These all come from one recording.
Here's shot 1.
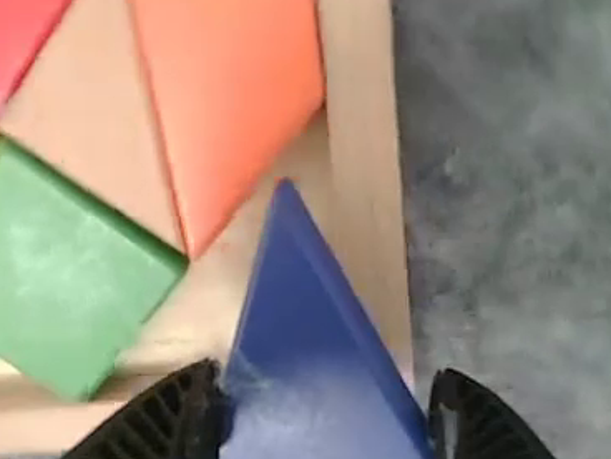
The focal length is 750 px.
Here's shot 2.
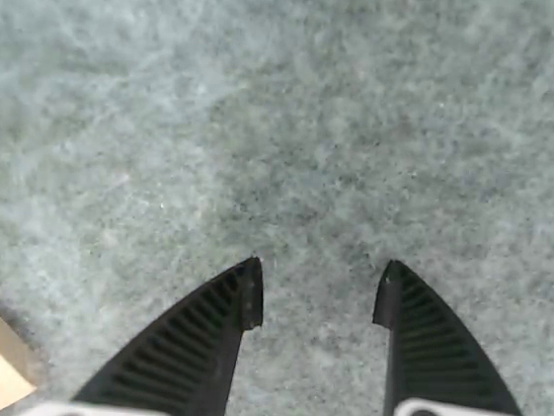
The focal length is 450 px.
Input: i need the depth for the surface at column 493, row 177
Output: 11.8 centimetres
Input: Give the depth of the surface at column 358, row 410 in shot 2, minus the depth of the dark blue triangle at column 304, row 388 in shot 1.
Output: 3.1 centimetres
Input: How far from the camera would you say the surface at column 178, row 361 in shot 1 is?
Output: 15.1 centimetres
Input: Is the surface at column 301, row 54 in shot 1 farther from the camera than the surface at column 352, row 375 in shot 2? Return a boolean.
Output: False
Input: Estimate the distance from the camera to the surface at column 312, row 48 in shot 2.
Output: 10.9 centimetres
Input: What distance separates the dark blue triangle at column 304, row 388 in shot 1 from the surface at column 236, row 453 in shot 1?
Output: 1.6 centimetres
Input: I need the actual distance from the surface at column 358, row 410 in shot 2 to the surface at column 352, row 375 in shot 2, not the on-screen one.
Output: 1.4 centimetres
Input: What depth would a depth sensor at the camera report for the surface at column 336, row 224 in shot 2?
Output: 12.6 centimetres
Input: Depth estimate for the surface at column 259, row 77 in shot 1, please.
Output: 11.9 centimetres
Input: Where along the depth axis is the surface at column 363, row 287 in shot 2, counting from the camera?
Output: 13.2 centimetres
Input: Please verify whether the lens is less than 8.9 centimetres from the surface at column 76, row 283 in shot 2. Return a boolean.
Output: False
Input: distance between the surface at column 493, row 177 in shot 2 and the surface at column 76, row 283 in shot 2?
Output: 12.4 centimetres
